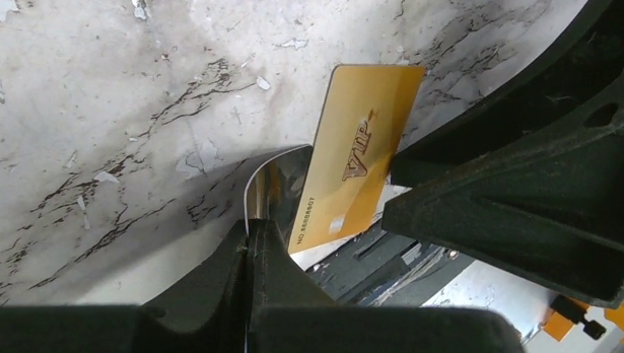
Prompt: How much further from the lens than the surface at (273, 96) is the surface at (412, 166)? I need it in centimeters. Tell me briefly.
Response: The depth of the surface at (412, 166) exceeds that of the surface at (273, 96) by 6.3 cm.

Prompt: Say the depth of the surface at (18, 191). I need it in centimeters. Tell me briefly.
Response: The distance between the lens and the surface at (18, 191) is 10.5 cm.

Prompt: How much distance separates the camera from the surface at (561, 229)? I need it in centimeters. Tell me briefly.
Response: Seen from the camera, the surface at (561, 229) lies at a depth of 15.3 cm.

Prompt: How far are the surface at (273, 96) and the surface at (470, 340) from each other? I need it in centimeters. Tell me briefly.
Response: From the surface at (273, 96) to the surface at (470, 340) it is 11.9 cm.

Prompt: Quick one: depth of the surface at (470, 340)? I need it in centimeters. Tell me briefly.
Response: Along the camera's viewing axis, the surface at (470, 340) is 3.3 cm out.

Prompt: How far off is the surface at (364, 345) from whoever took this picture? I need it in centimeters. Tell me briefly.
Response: From where the picture was taken, the surface at (364, 345) is about 3.2 cm away.

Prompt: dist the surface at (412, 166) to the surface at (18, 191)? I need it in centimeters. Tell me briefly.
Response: The real-world distance between the surface at (412, 166) and the surface at (18, 191) is approximately 15.7 cm.

